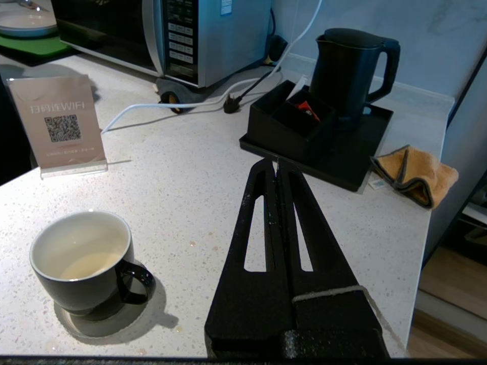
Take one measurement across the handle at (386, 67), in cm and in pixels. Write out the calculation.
Actual span ≈ 12.9 cm
Endpoints: (377, 99), (395, 39)
Apparent span = √((395 − 377)² + (99 − 39)²) = 63 px
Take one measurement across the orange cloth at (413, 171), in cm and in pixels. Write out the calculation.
Actual span ≈ 12.4 cm
Endpoints: (386, 155), (447, 192)
Apparent span = √((447 − 386)² + (192 − 155)²) = 71 px
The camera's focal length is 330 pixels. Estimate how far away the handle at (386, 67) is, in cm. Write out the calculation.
Distance from the camera = focal length × actual span ÷ apparent span = 330 × 12.9 ÷ 63 = 67.6 cm
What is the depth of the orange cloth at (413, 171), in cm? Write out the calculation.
Distance from the camera = focal length × actual span ÷ apparent span = 330 × 12.4 ÷ 71 = 57.6 cm
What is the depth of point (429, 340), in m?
1.164
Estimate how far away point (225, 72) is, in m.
0.803
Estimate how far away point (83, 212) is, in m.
0.346
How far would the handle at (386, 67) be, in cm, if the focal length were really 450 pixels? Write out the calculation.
Distance from the camera = focal length × actual span ÷ apparent span = 450 × 12.9 ÷ 63 = 92.1 cm
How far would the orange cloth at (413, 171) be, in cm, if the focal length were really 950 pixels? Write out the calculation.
Distance from the camera = focal length × actual span ÷ apparent span = 950 × 12.4 ÷ 71 = 165.9 cm
